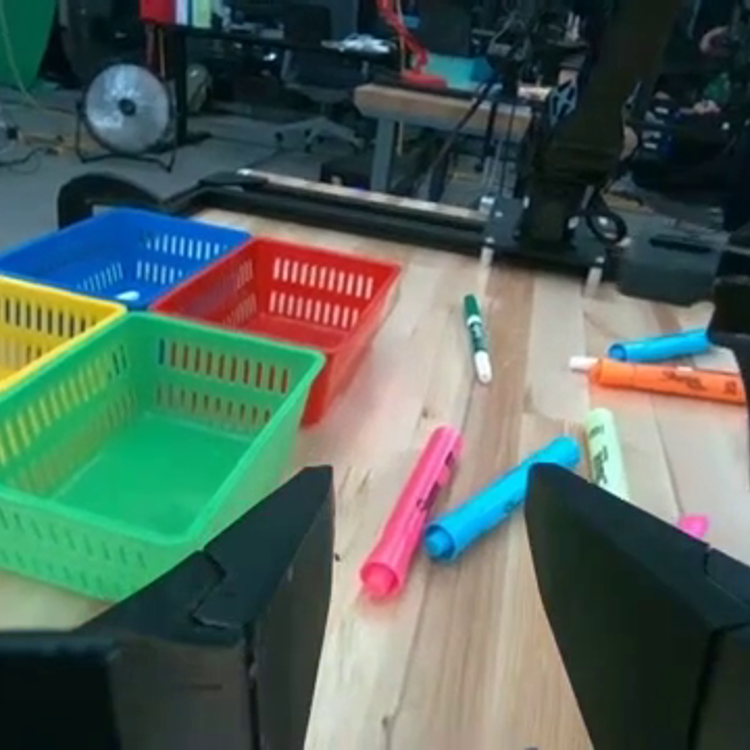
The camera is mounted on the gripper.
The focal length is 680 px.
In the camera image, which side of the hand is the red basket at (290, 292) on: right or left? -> left
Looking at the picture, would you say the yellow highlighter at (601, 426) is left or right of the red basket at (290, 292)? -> right
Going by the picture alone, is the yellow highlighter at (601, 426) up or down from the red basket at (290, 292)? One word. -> down
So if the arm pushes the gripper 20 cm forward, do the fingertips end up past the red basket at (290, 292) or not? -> No
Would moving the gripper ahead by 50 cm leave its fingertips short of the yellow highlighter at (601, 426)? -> No
